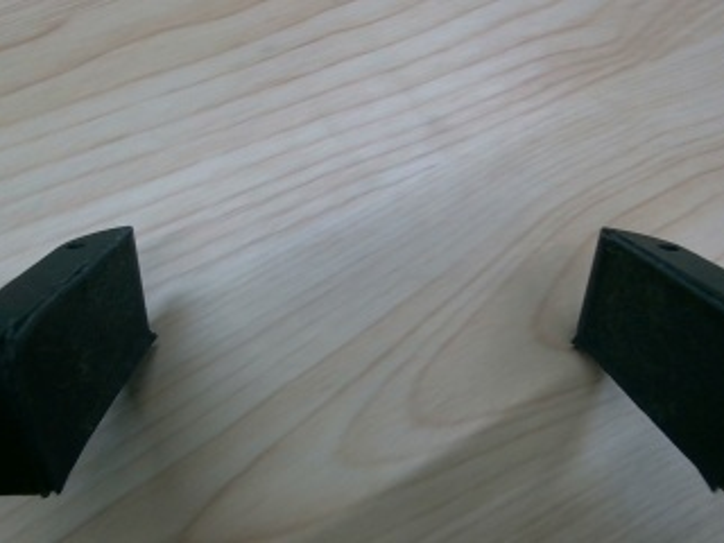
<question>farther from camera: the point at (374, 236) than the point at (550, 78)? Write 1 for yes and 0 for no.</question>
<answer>0</answer>
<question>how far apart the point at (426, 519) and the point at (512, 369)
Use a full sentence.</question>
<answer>The Euclidean distance from the point at (426, 519) to the point at (512, 369) measures 0.032 m.</answer>
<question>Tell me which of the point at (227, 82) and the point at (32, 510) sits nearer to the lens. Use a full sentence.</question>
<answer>Measured from the camera, the closer of the point at (227, 82) and the point at (32, 510) is the point at (32, 510).</answer>
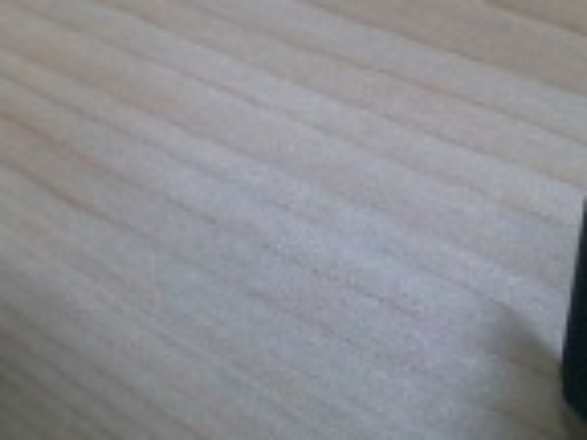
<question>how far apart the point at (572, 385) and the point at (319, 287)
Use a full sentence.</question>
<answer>The Euclidean distance from the point at (572, 385) to the point at (319, 287) measures 0.031 m.</answer>
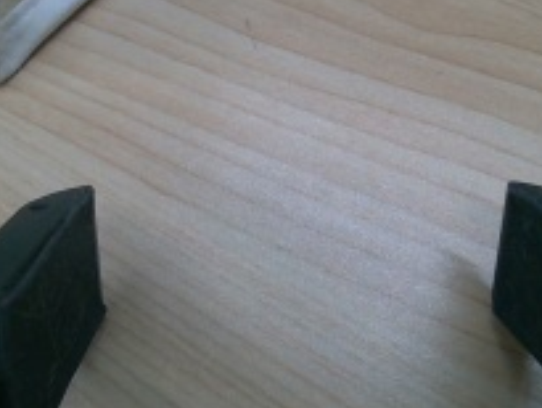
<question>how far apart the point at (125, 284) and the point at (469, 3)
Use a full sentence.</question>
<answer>The Euclidean distance from the point at (125, 284) to the point at (469, 3) measures 0.106 m.</answer>
